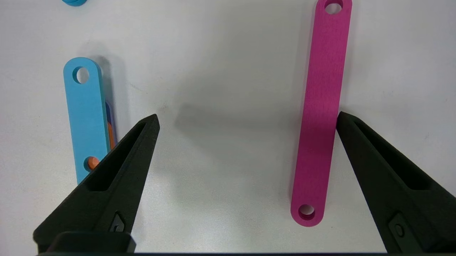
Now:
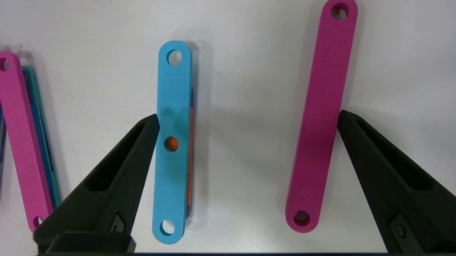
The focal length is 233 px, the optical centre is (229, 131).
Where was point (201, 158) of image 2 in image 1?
hidden
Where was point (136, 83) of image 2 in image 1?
[47, 104]
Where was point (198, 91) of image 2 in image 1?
[116, 106]
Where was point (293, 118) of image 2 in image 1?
[212, 121]
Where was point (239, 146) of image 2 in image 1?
[164, 156]
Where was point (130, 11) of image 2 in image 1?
[29, 28]
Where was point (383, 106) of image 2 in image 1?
[290, 100]
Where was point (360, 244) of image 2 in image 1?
[289, 229]
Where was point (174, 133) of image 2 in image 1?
[93, 152]
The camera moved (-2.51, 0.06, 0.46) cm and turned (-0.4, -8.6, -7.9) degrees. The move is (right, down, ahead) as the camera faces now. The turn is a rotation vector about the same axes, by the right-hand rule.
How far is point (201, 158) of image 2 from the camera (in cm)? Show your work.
In image 1: hidden, so can't triangulate
Estimated depth ≈ 14.5 cm
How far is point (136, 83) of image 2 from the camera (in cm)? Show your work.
In image 1: (47, 104)
Lens distortion: small
Corrected for the turn = (47, 104) rotated by (0.4, 8.6, 7.9) degrees = (102, 85)
Parallax in x = 102 − 136 = -34 px
Pixels from centre = 102 − 229 = -127 px
Depth = (focal length × move right − pixels from centre × move ahead) ÷ parallax = (233 × (-2.51) − (-127) × 0.46) ÷ (-34) = (-584.83 − (-58.42)) ÷ (-34) = -526.41 ÷ (-34) = 15.5 cm
